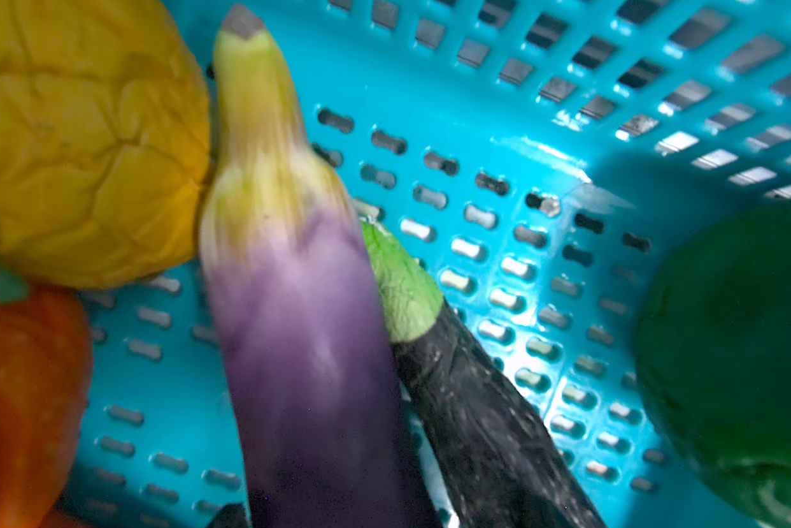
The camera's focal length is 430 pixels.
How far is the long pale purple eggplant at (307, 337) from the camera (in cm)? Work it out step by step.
True span ≈ 3.1 cm
Opposite edges: (224, 361), (383, 316)
Span in pixels = sqrt((383 - 224)^2 + (361 - 316)^2) = 165 px
Depth = focal length * true span / span in pixels = 430 * 3.1 / 165 = 8.1 cm
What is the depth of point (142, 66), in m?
0.07
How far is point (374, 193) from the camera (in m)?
0.11
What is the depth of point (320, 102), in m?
0.11
